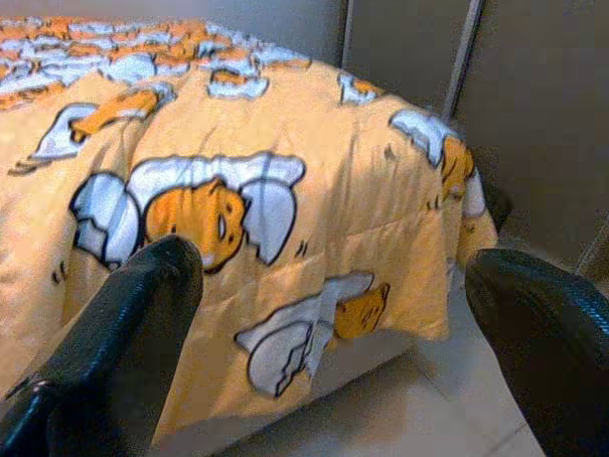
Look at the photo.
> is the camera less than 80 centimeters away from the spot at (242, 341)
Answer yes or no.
yes
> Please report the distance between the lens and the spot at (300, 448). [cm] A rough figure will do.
81 centimeters
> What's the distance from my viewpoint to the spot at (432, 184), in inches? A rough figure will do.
27 inches
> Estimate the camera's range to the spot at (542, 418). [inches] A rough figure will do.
3 inches
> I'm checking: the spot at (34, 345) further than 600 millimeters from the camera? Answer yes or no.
no
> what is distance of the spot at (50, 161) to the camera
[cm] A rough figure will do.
47 centimeters
